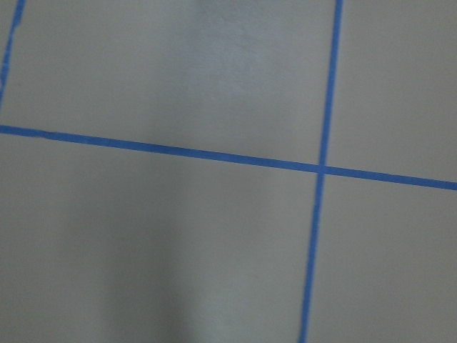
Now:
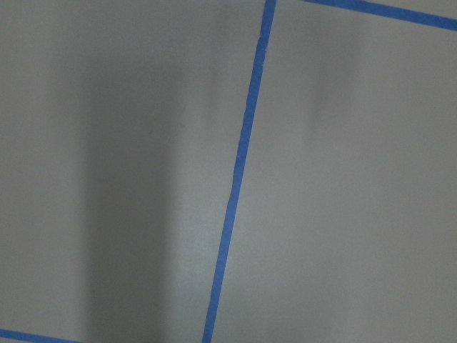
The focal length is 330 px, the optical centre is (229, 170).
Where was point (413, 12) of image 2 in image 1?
[423, 179]
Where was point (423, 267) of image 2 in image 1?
out of view
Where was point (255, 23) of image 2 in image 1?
[311, 193]
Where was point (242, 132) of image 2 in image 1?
[308, 279]
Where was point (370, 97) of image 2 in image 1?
[403, 243]
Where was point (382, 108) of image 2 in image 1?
[414, 251]
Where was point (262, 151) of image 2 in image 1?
[326, 293]
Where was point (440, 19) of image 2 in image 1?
[444, 182]
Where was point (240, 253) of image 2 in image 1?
out of view
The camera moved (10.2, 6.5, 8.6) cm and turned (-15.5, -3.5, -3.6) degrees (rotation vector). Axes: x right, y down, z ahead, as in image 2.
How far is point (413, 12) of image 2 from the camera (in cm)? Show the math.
Same point in image 1: (423, 179)
Lens distortion: small
Without the rotation = (423, 179) rotated by (15.5, 3.5, 3.6) degrees = (459, 101)
Shift in y = 101 - 12 = 89 px
Pixels from centre = 101 - 170 = -69 px
Depth = (focal length * move down - pixels from centre * move ahead) / shift = (330 * 6.5 - (-69) * 8.6) / 89 = (2145 - (-593.4)) / 89 = 2738.4 / 89 = 30.8 cm
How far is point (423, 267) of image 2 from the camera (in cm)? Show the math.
Same point in image 1: out of view, so can't triangulate
Estimated depth ≈ 35.0 cm
